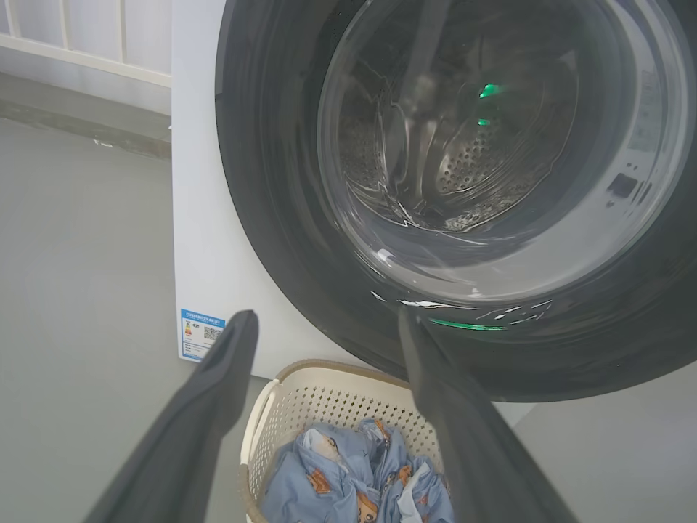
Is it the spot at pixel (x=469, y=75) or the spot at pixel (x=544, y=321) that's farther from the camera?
The spot at pixel (x=544, y=321)
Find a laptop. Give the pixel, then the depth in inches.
The camera can't see the laptop from here.
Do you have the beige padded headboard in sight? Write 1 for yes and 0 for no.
0
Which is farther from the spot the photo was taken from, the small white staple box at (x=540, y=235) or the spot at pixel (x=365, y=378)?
I'd need a view that shows the small white staple box, and this one doesn't.
